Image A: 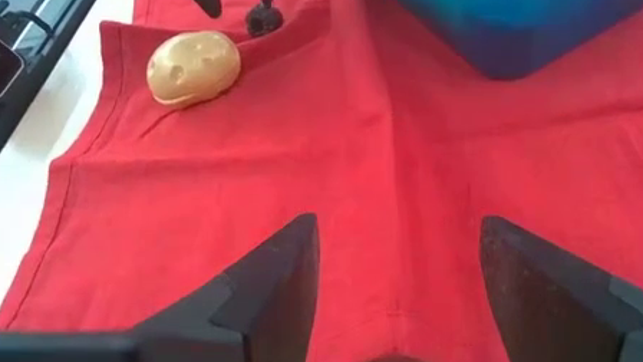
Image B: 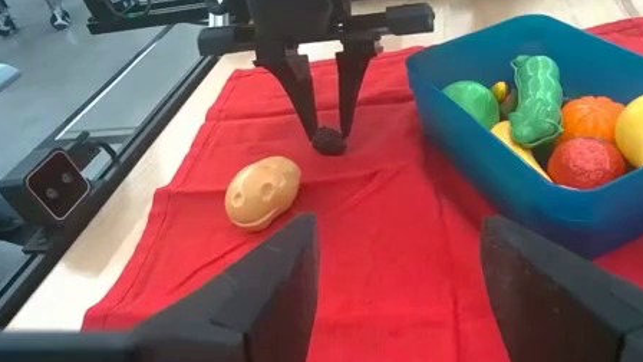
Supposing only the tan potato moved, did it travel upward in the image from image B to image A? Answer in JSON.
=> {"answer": "yes"}
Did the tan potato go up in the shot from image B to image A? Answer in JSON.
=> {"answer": "yes"}
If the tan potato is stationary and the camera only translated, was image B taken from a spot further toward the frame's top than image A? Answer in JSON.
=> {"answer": "yes"}
